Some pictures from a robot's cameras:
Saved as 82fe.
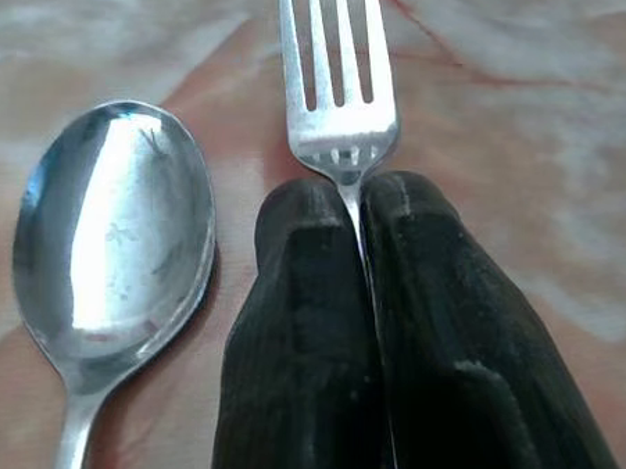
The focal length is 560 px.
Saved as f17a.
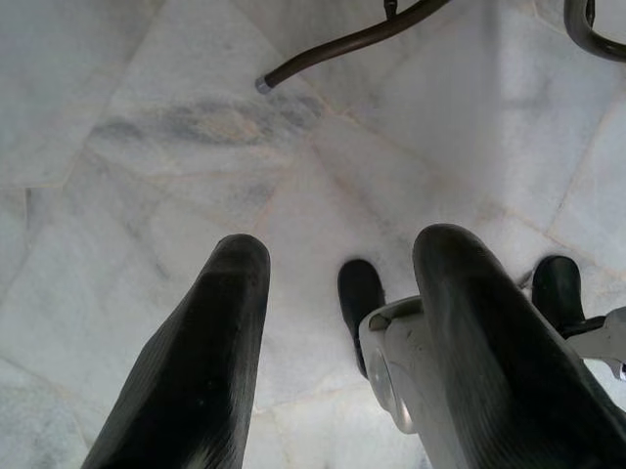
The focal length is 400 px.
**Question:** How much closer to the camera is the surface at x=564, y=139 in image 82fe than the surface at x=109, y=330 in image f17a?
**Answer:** 0.512 m

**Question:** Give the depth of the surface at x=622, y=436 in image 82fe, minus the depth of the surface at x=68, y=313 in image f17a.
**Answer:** -0.561 m

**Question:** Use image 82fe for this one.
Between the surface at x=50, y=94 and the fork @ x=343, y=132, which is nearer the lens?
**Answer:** the fork @ x=343, y=132

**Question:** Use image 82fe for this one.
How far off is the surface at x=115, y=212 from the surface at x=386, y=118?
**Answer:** about 0.067 m

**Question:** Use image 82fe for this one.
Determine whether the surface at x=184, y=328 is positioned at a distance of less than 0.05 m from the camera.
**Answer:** nope

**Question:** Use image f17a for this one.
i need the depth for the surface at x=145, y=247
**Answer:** about 0.665 m

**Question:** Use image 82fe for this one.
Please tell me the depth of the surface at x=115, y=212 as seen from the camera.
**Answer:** about 0.107 m

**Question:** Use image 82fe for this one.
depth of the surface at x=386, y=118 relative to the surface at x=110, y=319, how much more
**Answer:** about 0.034 m

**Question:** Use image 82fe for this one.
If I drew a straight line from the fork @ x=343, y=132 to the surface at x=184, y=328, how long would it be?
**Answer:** about 0.058 m

